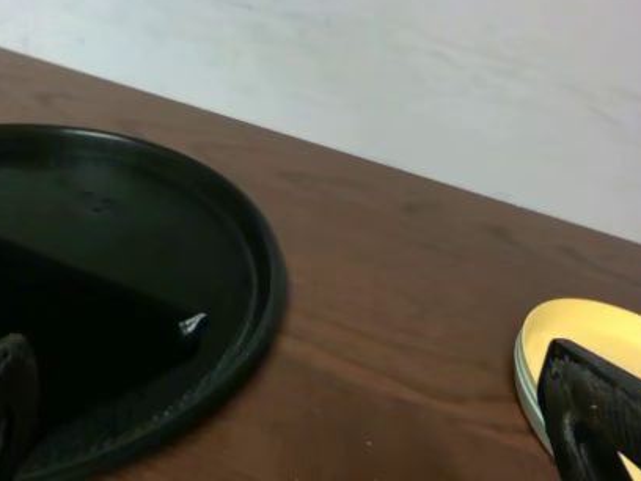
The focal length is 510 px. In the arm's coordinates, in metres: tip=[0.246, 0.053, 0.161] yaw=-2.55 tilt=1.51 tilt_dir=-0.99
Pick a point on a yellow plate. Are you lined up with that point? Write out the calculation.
Yellow plate: pixel (622, 337)
Going straight down, the gripper lands: below the image
Offset right in the image ≈ 0.286 m
Offset up in the image ≈ 0.227 m
Image right, in the arm's axes = (cos(yaw), sin(yaw)) = (cos(-2.55), sin(-2.55)) = (-0.830, -0.558)
Image up, in the arm's axes = (-sin(yaw), cos(yaw)) = (0.558, -0.830)
Move = offset right · image right + offset up · image up = 0.286 · (-0.830, -0.558) + 0.227 · (0.558, -0.830) = (-0.111, -0.348) m
Target = tip + move = (0.246, 0.053) + (-0.111, -0.348) = (0.135, -0.295) m
Length of the move = √((-0.111)² + (-0.348)²) = 0.365 m
Lined up (within 0.02 m)? 0.365 ≥ 0.02, so no
